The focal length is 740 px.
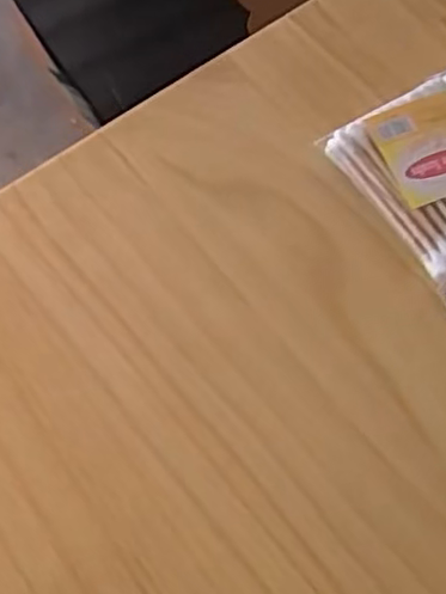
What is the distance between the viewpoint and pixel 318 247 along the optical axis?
285mm

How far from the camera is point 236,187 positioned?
0.980ft

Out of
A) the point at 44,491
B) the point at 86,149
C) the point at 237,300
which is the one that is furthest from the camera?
the point at 86,149

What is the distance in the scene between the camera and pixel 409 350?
0.868ft

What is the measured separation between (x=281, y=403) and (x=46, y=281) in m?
0.100

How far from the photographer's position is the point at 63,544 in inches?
9.22

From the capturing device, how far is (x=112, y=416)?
254 mm

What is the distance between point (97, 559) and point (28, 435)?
4.9cm

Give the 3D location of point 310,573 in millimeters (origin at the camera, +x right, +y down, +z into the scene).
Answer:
(28, 90, 233)

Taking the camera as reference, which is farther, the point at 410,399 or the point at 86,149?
the point at 86,149

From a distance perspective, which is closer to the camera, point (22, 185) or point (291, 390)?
point (291, 390)

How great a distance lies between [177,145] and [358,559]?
0.578 feet

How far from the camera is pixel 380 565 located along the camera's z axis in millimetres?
234

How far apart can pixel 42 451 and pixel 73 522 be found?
27 mm

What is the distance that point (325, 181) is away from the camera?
0.973ft

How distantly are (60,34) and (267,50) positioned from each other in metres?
0.708

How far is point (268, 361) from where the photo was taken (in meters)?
0.264

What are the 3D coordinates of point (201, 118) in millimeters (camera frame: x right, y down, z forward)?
(-9, -72, 315)

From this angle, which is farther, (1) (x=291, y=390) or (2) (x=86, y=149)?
(2) (x=86, y=149)

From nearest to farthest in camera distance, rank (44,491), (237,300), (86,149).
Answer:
1. (44,491)
2. (237,300)
3. (86,149)

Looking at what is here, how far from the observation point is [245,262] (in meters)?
0.282

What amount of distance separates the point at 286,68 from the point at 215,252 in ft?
0.301

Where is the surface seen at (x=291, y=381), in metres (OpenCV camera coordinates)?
(0.024, 0.030, 0.260)
